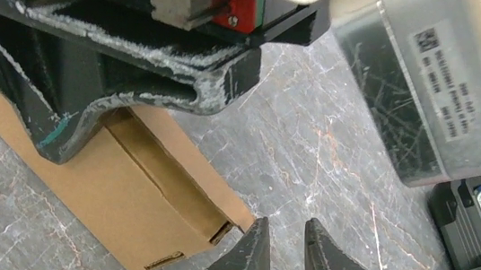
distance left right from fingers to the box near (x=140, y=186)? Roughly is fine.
left by 6 cm

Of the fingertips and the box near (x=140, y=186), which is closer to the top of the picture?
the box near (x=140, y=186)

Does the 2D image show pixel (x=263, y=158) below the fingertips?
no

